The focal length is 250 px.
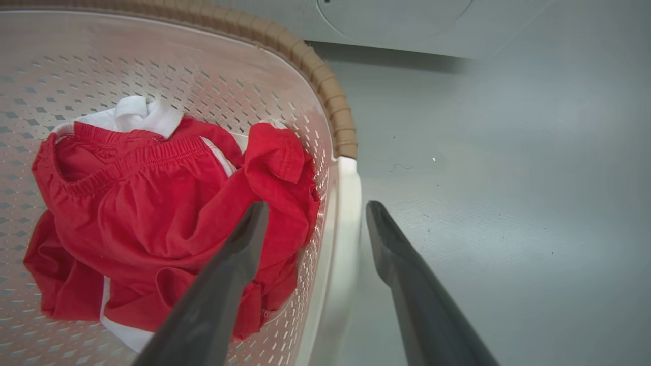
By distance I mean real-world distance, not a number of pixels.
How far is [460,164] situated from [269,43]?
0.21 m

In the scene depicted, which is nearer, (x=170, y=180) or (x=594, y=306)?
(x=170, y=180)

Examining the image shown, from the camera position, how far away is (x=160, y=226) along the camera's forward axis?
0.18m

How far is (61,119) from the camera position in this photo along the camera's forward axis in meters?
0.20

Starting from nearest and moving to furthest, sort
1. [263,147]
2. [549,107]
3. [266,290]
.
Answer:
[263,147], [266,290], [549,107]

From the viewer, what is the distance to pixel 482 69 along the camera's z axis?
0.25 meters

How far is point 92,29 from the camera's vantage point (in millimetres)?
143

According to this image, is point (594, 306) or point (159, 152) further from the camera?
point (594, 306)

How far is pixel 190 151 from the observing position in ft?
0.61

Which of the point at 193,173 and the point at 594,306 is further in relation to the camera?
the point at 594,306

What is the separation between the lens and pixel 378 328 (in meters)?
0.24

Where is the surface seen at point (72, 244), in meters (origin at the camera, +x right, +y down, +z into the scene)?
(-0.211, 0.034, 0.197)

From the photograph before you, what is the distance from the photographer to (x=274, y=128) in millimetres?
175

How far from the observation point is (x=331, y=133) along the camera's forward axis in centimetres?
10.7

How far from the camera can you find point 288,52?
113mm

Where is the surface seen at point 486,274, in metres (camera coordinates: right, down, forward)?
(0.157, 0.070, 0.242)

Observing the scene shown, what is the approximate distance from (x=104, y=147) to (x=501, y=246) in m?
0.37

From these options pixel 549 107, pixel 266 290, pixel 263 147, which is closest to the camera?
pixel 263 147

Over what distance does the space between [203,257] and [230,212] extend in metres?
0.04

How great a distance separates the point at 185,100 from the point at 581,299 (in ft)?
1.33

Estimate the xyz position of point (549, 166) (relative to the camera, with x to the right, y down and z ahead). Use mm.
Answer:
(225, -37, 246)

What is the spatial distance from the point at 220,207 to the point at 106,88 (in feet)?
0.45
